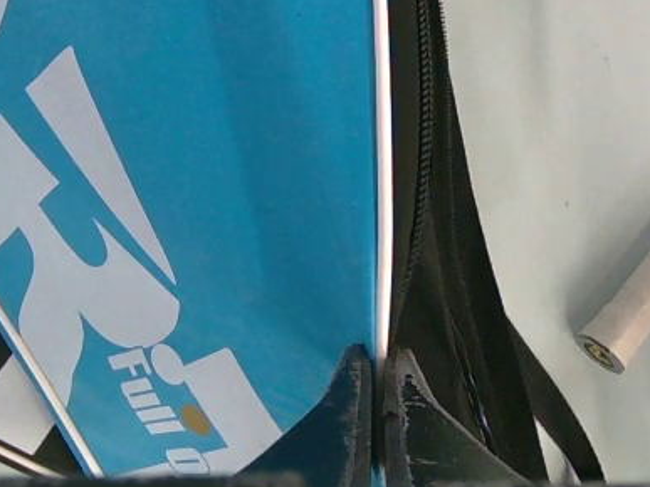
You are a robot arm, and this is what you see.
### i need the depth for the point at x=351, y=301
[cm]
approximately 14.7 centimeters

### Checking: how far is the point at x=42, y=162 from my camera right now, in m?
approximately 0.224 meters

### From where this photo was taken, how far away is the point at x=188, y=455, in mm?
approximately 219 millimeters

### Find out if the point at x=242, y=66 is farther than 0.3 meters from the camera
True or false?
false

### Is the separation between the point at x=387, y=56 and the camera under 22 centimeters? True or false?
true

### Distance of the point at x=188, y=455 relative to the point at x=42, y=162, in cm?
approximately 10.7 centimeters

